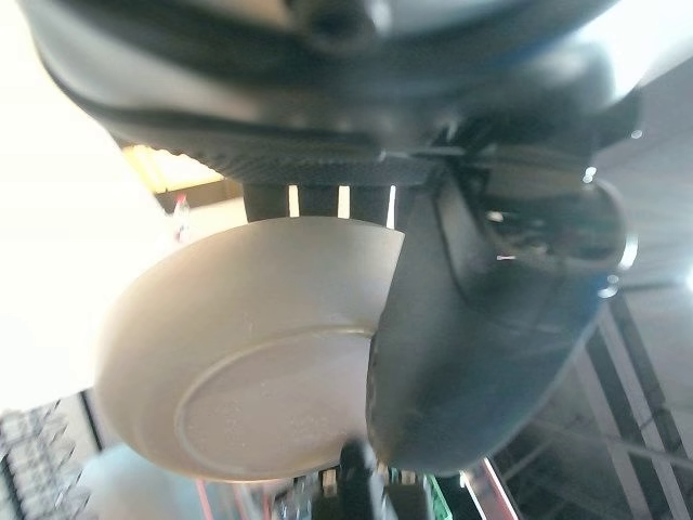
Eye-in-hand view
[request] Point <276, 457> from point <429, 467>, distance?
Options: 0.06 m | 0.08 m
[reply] 0.08 m
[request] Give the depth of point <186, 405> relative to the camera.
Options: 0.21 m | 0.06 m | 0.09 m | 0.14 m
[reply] 0.09 m
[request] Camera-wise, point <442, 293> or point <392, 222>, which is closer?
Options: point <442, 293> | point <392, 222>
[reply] point <442, 293>
